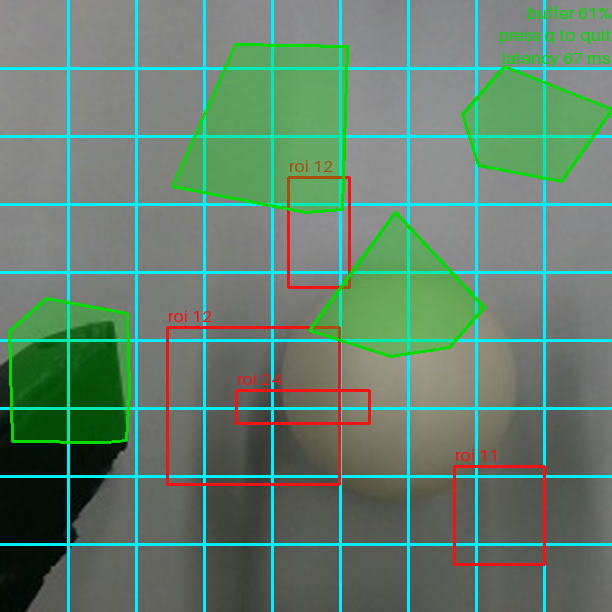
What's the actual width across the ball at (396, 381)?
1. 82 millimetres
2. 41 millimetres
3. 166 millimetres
2.
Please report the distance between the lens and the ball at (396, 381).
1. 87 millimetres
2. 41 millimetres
1.
